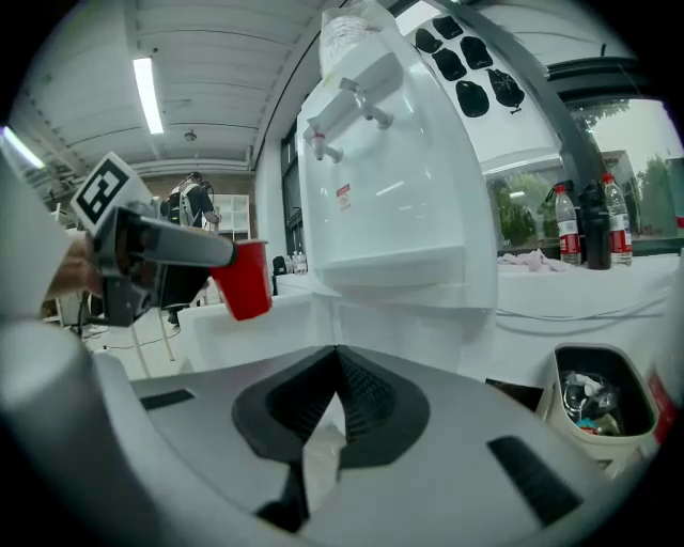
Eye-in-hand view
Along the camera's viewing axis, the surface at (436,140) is 5 in out.
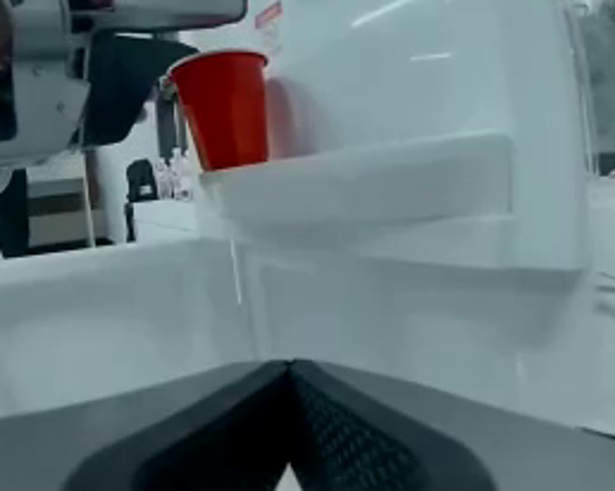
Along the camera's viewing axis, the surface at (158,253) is 13 in out.
